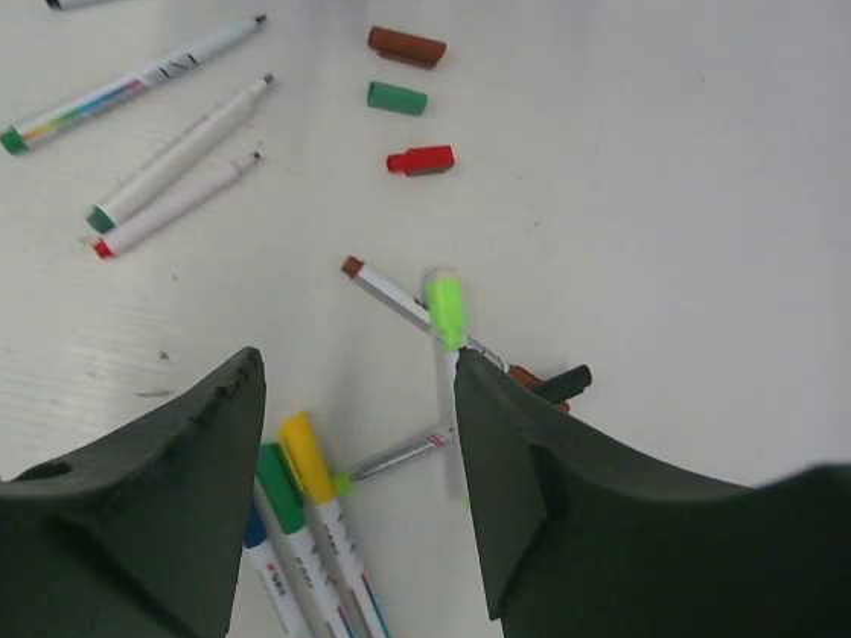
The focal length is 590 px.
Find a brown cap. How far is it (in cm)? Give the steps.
Location: (399, 46)
Endpoints: (369, 39), (440, 56)
Span in the image = sqrt((440 - 369)^2 + (56 - 39)^2) = 73 px
Real span: about 3.9 cm
Distance from the camera = focal length * real span / span in the image = 590 * 3.9 / 73 = 31.5 cm
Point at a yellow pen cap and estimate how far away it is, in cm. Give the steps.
Location: (297, 442)
Endpoints: (289, 417), (321, 503)
Span in the image = sqrt((321 - 289)^2 + (503 - 417)^2) = 92 px
Real span: about 4.0 cm
Distance from the camera = focal length * real span / span in the image = 590 * 4.0 / 92 = 25.7 cm
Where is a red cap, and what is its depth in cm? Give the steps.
Location: (422, 160)
Endpoints: (387, 164), (453, 158)
Span in the image = sqrt((453 - 387)^2 + (164 - 158)^2) = 66 px
Real span: about 3.5 cm
Distance from the camera = focal length * real span / span in the image = 590 * 3.5 / 66 = 31.3 cm
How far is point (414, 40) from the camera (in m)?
0.312
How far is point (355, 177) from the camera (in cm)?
30.0
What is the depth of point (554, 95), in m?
0.349
